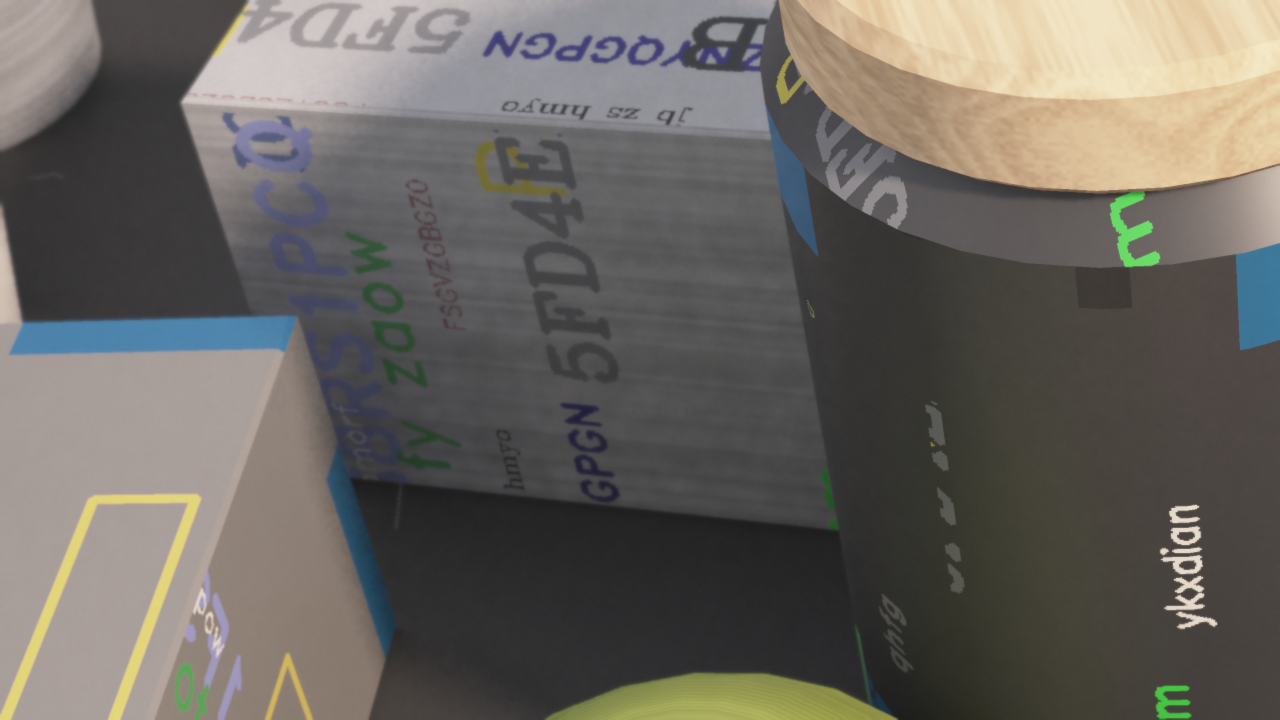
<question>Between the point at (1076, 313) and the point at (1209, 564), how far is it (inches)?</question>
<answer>1.5 inches</answer>
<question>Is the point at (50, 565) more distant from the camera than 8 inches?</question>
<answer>yes</answer>
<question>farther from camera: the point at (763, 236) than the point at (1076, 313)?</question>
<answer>yes</answer>
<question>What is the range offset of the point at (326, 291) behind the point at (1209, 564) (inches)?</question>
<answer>5.2 inches</answer>
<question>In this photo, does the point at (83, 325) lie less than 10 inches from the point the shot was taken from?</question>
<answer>no</answer>
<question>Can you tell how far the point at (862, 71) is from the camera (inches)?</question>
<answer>11.4 inches</answer>
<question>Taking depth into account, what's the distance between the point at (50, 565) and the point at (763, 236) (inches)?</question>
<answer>4.2 inches</answer>
